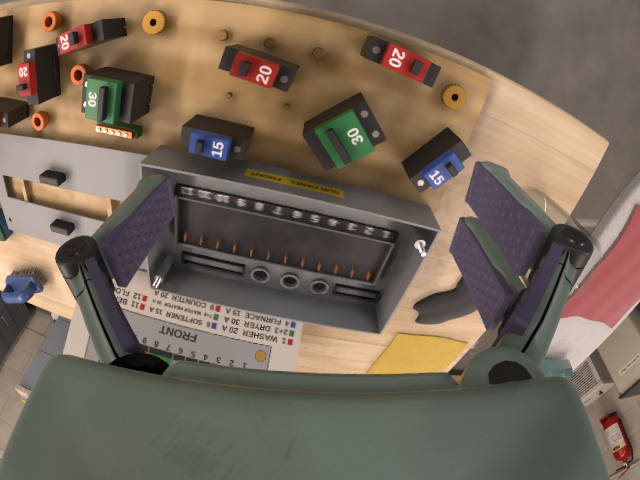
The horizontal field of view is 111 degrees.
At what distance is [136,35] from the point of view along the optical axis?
30.2cm

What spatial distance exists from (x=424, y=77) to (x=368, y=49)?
0.198 feet

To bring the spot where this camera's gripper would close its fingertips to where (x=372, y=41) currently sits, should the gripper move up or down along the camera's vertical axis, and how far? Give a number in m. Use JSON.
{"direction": "up", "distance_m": 0.174}

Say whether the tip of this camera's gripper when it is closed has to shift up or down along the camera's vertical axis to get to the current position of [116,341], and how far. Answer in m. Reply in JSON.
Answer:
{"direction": "down", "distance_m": 0.038}

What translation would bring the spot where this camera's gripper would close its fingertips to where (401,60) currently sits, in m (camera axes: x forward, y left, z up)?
(0.145, -0.078, 0.153)

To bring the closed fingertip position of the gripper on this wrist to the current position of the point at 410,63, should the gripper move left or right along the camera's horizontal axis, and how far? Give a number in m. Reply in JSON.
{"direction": "right", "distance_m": 0.087}

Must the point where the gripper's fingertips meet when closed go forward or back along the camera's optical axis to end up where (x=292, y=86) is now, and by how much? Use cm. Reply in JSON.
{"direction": "forward", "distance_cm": 22.0}

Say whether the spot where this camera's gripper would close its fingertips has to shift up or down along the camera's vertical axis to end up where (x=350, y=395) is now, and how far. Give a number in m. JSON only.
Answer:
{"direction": "down", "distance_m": 0.036}

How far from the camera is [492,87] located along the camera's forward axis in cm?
35.0

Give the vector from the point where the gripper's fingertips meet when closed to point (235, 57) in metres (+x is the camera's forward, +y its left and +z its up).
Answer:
(0.145, 0.080, 0.157)

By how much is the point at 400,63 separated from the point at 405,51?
0.51 inches

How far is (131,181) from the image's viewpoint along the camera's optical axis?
0.41m

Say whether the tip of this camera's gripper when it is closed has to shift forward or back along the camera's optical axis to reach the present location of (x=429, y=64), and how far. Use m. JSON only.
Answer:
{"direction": "forward", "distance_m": 0.145}

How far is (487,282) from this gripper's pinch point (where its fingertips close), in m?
0.07

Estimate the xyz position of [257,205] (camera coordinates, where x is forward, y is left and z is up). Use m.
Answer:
(0.431, 0.083, 0.046)

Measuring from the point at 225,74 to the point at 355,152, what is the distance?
17.8 cm

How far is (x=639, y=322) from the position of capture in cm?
141.3

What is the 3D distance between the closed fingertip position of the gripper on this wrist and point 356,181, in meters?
0.30

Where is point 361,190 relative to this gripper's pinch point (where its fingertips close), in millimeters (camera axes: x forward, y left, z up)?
(286, -53, 47)

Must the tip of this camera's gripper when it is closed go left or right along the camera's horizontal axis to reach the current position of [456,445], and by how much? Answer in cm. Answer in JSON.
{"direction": "right", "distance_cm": 1.7}
